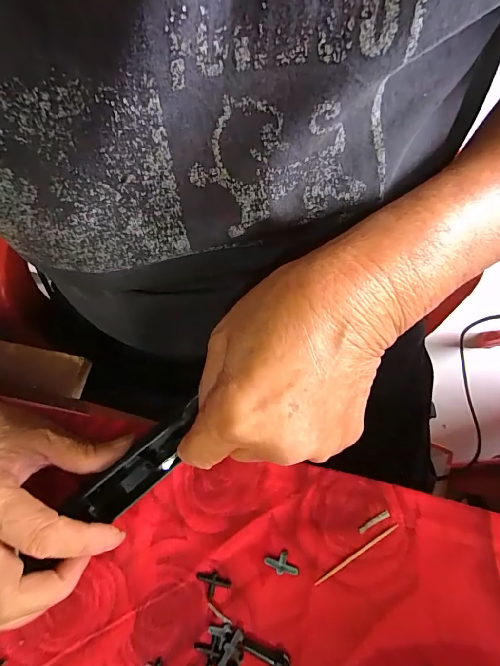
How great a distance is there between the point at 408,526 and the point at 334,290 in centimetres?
17.6

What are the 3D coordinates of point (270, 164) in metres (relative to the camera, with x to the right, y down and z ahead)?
(0.009, -0.073, 0.160)

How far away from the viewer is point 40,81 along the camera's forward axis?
0.460 ft

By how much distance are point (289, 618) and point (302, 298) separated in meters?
0.198

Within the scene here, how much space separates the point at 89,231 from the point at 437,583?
11.19 inches

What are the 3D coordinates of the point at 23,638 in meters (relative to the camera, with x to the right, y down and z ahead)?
(-0.136, 0.184, 0.221)

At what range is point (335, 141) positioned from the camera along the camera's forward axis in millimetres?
166

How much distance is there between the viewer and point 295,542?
0.766 ft

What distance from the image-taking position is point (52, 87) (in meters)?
0.142

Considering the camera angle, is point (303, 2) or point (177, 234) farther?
point (177, 234)

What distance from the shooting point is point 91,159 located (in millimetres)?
149

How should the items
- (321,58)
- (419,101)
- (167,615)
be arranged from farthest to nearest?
(167,615) → (419,101) → (321,58)

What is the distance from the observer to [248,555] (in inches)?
9.20

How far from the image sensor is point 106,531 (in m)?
0.212

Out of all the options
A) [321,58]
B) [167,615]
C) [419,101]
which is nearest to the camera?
[321,58]

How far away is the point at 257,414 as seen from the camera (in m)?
0.149

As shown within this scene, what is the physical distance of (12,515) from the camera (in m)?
0.184

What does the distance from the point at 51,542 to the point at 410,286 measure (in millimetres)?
214

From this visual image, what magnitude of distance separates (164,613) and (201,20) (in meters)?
0.293

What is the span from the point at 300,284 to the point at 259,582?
18.9 centimetres

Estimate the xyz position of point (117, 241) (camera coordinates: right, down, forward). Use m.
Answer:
(-0.069, -0.047, 0.192)

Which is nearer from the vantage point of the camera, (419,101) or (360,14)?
(360,14)

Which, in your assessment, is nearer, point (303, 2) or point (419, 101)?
point (303, 2)
